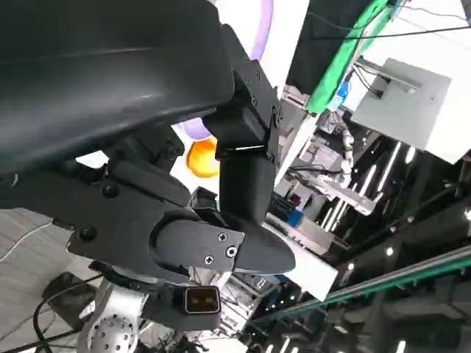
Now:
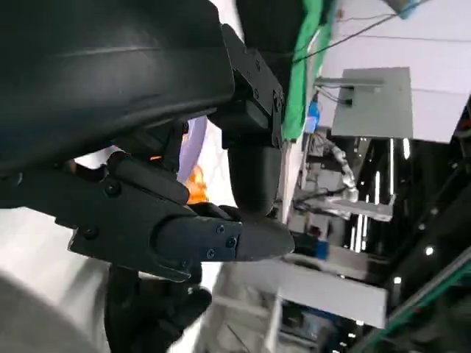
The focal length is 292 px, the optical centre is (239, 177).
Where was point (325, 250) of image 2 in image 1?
[298, 219]
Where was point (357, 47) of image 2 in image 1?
[410, 39]
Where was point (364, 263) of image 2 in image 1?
[328, 243]
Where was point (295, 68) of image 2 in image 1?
[346, 44]
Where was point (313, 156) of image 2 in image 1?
[322, 131]
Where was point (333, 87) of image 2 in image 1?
[370, 73]
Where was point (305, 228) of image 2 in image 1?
[287, 193]
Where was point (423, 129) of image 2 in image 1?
[435, 143]
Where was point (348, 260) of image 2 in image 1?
[314, 235]
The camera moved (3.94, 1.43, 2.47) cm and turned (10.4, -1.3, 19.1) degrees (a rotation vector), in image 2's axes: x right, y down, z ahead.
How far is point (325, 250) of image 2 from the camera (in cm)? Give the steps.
Match in image 1: (298, 219)
Lens distortion: small
Without the rotation = (298, 219) rotated by (-10.4, 1.3, -19.1) degrees = (327, 250)
Disparity in x = 327 - 325 = 2 px, too small to triangulate
Depth ≈ 467.0 cm
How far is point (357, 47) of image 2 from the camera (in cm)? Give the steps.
Match in image 1: (410, 39)
Lens distortion: small
Without the rotation = (410, 39) rotated by (-10.4, 1.3, -19.1) degrees = (362, 53)
Disparity in y = 53 - 47 = 6 px, too small to triangulate
Depth ≈ 157.7 cm
